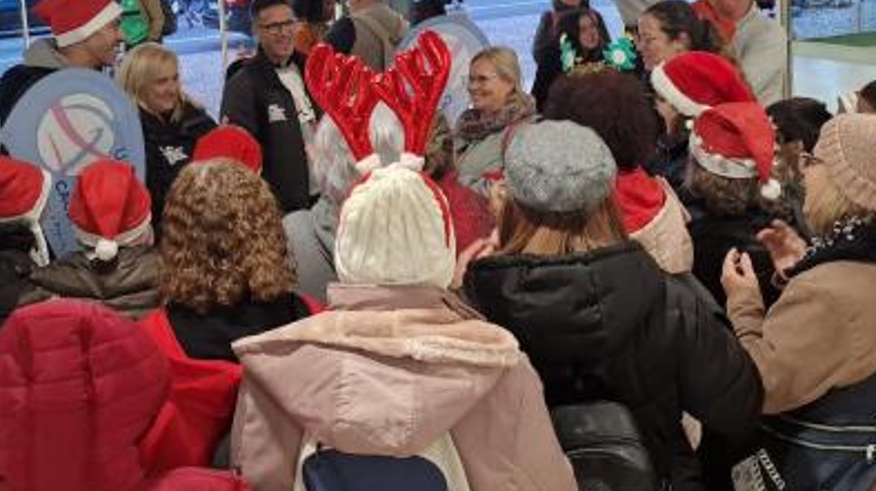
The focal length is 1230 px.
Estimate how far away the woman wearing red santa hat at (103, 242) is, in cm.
253.7
